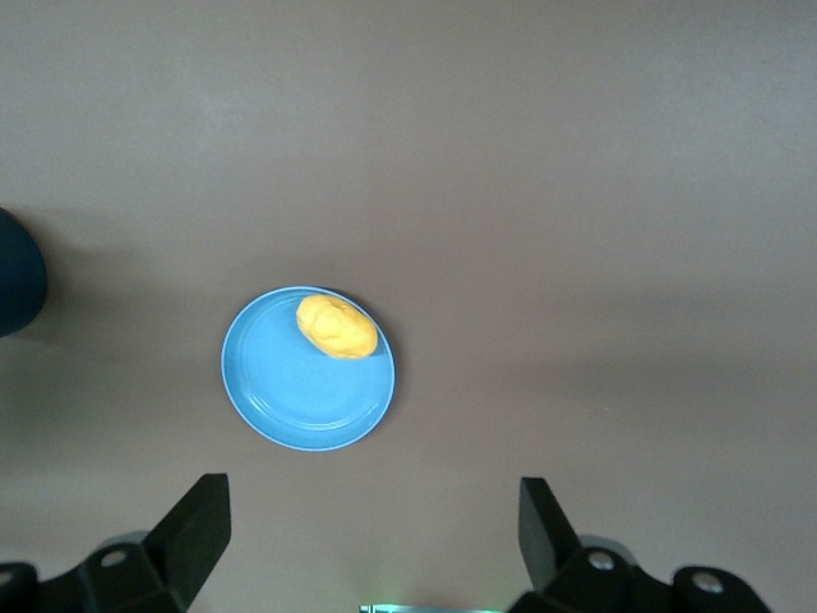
(1) How wide does the hand have to open to take the potato?
[A] 5.6 cm [B] 3.7 cm
Solution: A
(2) Of the two, the plate and the potato, which is closest to the camera?
[A] the plate [B] the potato
Solution: B
(3) Let me know the length of the potato.
[A] 16.0 cm [B] 28.2 cm [C] 9.1 cm
Solution: C
